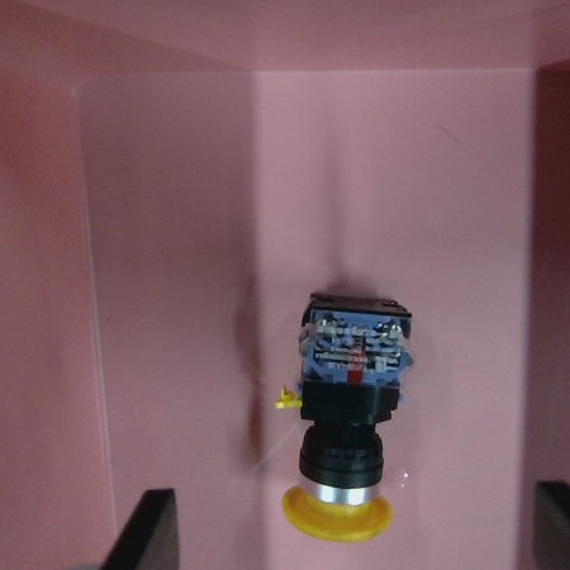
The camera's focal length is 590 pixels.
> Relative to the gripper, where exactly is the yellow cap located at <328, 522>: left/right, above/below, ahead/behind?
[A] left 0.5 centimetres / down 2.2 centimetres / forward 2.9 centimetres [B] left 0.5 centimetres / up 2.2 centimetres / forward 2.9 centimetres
A
